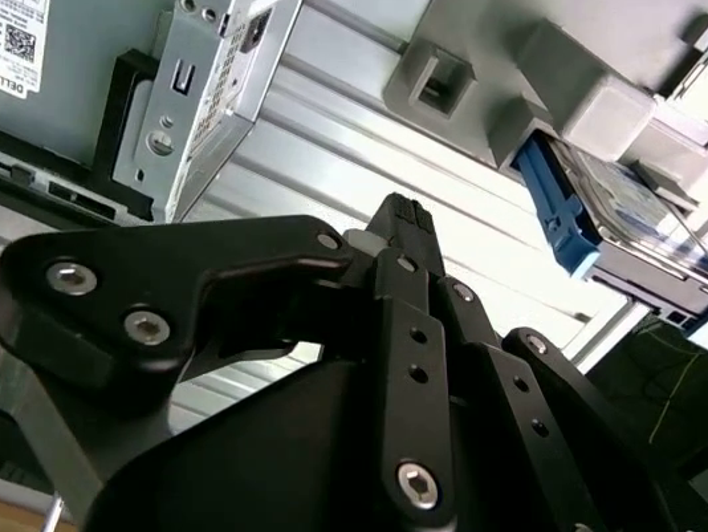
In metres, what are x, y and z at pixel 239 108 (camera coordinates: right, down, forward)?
(-0.075, -0.103, 0.344)

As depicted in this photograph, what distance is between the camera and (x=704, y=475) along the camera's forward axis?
1.708 meters

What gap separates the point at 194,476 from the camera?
0.062m

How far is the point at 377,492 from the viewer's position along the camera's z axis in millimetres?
62

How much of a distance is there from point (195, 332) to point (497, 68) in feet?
0.986

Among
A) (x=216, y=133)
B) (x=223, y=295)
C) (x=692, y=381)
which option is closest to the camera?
(x=223, y=295)

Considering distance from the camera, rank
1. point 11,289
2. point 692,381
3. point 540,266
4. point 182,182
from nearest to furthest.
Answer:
point 11,289 < point 182,182 < point 540,266 < point 692,381

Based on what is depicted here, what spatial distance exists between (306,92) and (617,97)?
0.209m

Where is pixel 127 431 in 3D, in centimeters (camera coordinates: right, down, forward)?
(-3.0, 2.2, 7.0)

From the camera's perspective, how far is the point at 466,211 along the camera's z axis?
386mm

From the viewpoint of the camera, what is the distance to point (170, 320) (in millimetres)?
76

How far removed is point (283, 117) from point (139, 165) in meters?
0.178

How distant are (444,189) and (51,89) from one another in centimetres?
25.4

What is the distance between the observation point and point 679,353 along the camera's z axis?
1.457 metres

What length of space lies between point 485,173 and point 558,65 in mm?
129

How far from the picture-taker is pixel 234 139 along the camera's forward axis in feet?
1.050

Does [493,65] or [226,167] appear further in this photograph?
[226,167]

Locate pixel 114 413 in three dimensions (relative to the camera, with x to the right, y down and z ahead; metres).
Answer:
(-0.032, 0.020, 0.072)

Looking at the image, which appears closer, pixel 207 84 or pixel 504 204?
pixel 207 84

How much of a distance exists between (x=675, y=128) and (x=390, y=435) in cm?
33.8

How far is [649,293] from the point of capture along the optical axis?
228 mm

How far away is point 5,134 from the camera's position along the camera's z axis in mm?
206

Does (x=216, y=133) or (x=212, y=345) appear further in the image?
(x=216, y=133)
